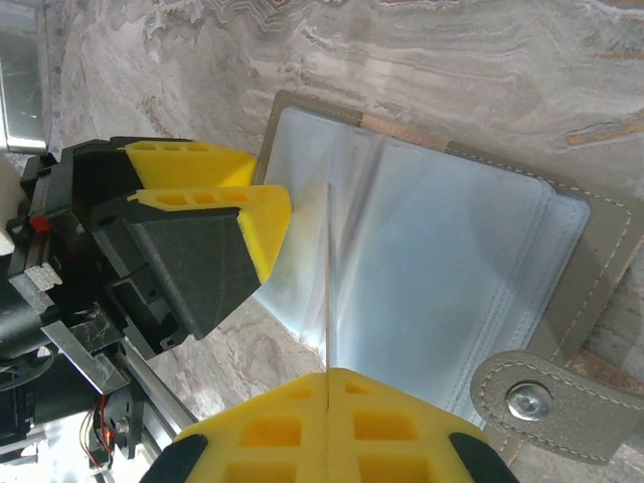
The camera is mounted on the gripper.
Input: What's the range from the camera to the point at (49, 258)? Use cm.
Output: 12.4 cm or so.
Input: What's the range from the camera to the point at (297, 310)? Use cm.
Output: 17.5 cm or so.
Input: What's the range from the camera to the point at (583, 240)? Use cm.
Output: 10.7 cm or so.
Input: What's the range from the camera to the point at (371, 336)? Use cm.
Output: 14.8 cm or so.
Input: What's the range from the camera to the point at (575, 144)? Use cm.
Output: 10.7 cm or so.
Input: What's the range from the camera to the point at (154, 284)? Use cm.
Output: 14.3 cm or so.
